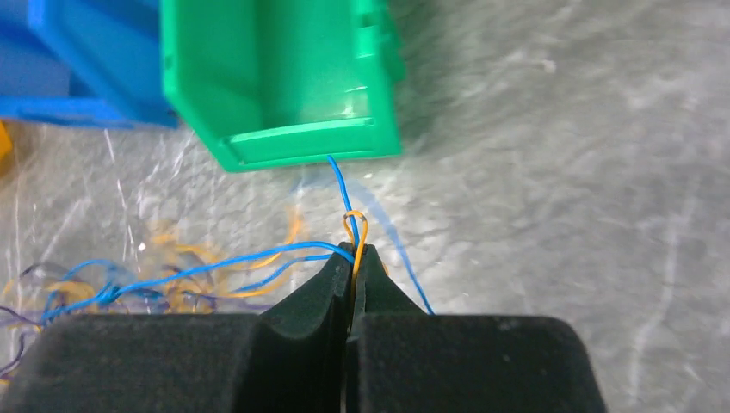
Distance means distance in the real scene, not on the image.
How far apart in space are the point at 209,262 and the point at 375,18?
216 millimetres

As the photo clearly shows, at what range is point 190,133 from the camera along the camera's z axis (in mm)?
292

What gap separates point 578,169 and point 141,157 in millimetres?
325

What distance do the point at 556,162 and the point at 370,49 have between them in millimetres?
130

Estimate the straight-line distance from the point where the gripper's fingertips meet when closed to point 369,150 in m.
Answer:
0.085

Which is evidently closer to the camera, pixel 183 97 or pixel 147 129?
pixel 183 97

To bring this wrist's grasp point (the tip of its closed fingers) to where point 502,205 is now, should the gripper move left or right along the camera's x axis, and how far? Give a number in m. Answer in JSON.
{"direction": "right", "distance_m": 0.086}

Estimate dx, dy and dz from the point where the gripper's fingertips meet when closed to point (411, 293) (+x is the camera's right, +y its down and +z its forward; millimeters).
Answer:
(32, 40, 96)

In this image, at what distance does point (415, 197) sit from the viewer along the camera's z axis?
245 millimetres

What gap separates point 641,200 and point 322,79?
8.35 inches

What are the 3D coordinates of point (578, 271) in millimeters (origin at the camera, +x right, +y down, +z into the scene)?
(122, 39, 218)

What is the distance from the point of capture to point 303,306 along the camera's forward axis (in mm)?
82

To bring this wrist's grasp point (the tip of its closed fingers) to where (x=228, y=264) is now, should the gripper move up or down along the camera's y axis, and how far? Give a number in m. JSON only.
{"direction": "down", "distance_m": 0.027}

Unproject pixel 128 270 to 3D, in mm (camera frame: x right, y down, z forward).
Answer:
(-204, 55, 310)

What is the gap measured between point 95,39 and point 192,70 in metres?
0.056

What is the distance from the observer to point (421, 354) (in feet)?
0.102

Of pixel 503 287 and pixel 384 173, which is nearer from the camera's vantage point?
pixel 503 287

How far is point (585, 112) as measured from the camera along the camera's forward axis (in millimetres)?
217

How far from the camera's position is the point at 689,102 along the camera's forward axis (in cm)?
20.3

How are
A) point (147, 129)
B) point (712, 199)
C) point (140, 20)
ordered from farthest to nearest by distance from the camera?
point (147, 129)
point (140, 20)
point (712, 199)

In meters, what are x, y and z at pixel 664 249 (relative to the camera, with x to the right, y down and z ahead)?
(0.164, 0.025, 0.207)

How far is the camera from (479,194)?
23.4 cm

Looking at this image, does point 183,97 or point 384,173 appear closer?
point 183,97

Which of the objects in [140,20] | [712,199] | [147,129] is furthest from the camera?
[147,129]

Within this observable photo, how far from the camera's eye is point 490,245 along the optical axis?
23.2cm

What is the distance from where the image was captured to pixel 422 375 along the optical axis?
0.030 metres
